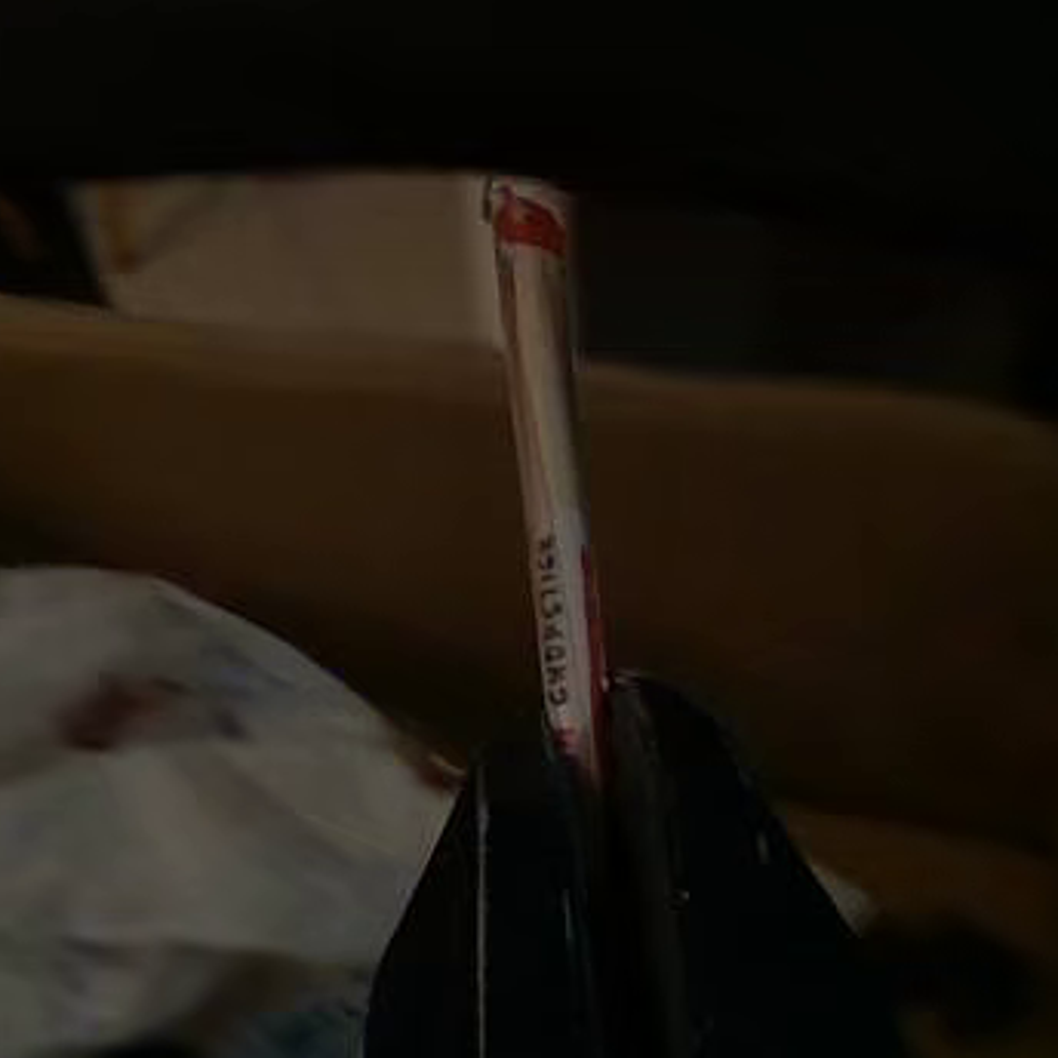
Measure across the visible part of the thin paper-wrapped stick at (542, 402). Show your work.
Actual size ~ 4.7 cm
Edges: (524, 183), (573, 762)
Apparent size = sqrt((573 - 524)**2 + (762 - 183)**2) = 581 px
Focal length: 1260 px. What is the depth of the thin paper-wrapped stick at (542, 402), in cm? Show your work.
Depth = focal length * actual size / apparent size = 1260 * 4.7 / 581 = 10.2 cm
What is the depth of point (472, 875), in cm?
7.9
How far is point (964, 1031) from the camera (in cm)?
37.2
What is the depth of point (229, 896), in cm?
30.0
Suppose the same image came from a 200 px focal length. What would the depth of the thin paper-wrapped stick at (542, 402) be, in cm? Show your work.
Depth = focal length * actual size / apparent size = 200 * 4.7 / 581 = 1.6 cm
